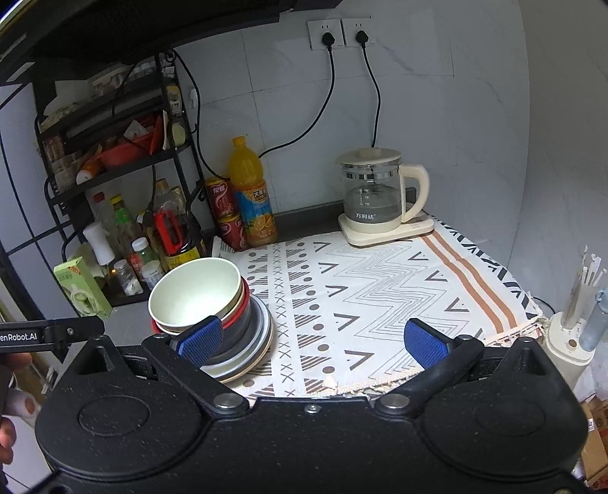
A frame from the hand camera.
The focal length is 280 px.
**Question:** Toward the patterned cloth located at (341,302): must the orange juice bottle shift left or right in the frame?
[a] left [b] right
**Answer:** b

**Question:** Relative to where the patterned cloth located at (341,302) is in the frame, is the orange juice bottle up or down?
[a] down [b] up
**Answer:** b

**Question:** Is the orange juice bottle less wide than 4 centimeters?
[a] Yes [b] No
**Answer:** b

